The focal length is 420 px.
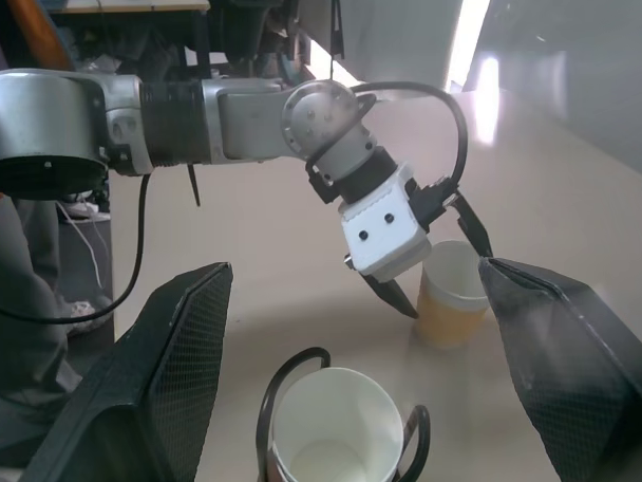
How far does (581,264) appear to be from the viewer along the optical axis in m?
0.494

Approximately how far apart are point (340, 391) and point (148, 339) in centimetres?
22.6

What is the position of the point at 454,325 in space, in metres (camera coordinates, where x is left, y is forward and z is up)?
(-0.116, 0.363, -0.073)

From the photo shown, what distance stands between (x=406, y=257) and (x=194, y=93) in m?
0.172

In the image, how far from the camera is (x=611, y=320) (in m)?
0.069

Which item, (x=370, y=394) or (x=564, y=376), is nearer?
(x=564, y=376)

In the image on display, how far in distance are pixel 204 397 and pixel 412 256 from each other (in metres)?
0.200

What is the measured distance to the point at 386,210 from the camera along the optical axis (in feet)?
0.877

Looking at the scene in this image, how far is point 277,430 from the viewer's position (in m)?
0.267

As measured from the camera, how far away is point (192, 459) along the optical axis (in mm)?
73

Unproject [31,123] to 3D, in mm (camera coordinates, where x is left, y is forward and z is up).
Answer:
(160, 226, 65)

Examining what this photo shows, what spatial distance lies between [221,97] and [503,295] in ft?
0.764

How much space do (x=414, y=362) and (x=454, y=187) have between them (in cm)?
18.0

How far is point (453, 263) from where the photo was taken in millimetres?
372

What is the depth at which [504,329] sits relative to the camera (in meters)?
0.091

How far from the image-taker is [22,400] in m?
0.877

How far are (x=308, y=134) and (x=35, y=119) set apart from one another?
0.158 metres

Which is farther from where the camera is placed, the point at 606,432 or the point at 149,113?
the point at 149,113

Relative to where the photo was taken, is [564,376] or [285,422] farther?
[285,422]

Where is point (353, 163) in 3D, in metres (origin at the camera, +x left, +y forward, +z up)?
(-0.022, 0.287, 0.054)

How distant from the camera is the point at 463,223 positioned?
314 mm
